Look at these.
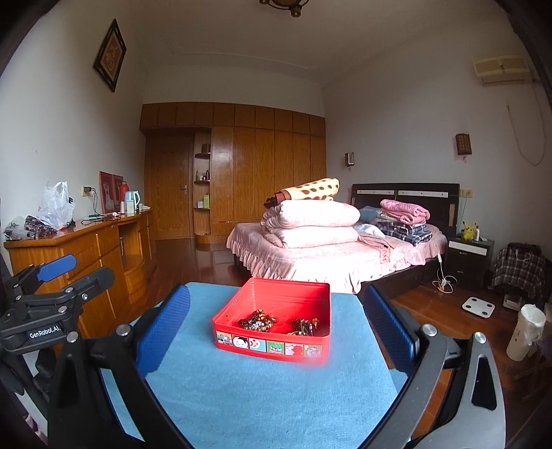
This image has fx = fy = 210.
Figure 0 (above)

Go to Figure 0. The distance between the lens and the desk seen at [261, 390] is 0.27m.
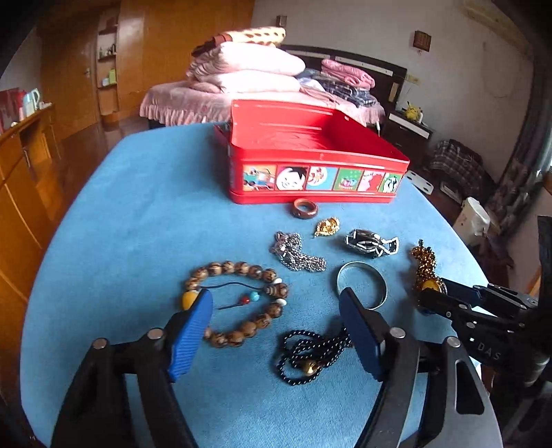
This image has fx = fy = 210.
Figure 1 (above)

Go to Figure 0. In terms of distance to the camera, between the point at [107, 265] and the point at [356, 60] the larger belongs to the point at [356, 60].
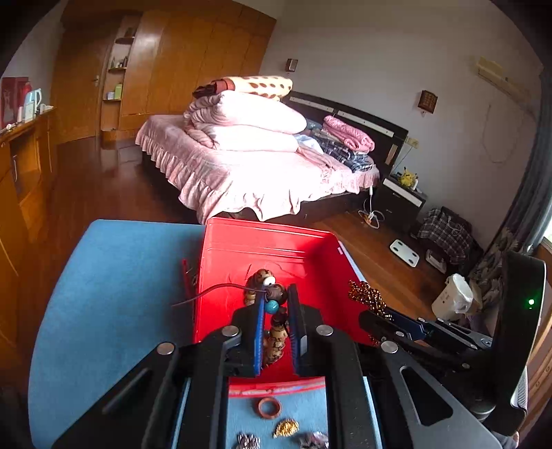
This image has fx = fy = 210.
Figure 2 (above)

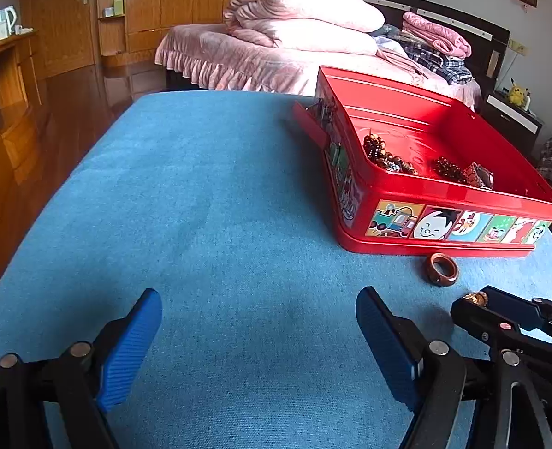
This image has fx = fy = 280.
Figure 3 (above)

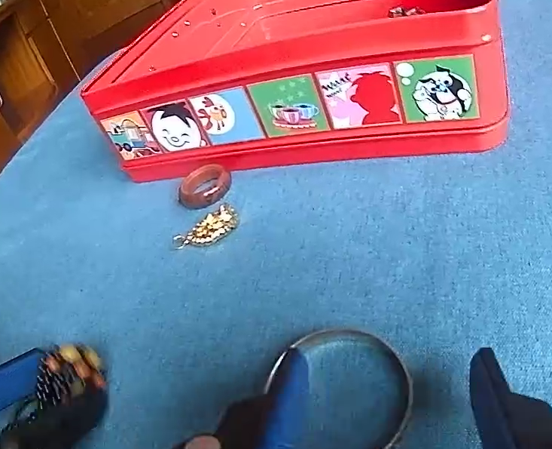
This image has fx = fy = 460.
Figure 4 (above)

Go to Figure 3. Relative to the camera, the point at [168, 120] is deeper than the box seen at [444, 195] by 0.15m.
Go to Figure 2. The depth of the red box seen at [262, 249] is 0.38m.
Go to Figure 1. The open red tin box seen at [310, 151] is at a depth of 0.19m.
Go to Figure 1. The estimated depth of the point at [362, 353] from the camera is 0.07m.
